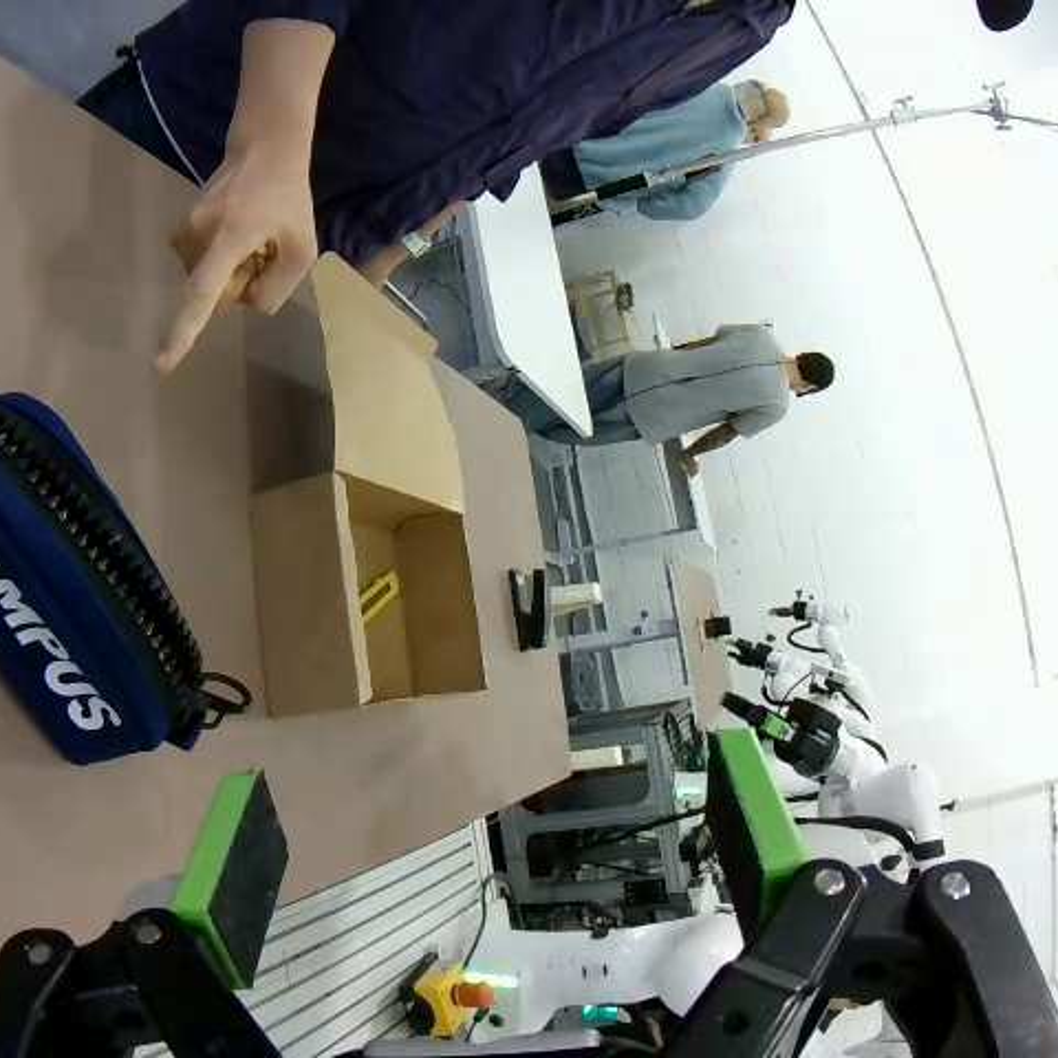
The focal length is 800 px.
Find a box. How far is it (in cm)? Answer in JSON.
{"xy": [355, 474], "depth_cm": 62.4}
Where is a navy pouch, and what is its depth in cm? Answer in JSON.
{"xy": [7, 516], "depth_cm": 31.5}
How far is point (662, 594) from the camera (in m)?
4.12
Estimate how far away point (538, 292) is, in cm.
160.5
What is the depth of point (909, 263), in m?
3.87
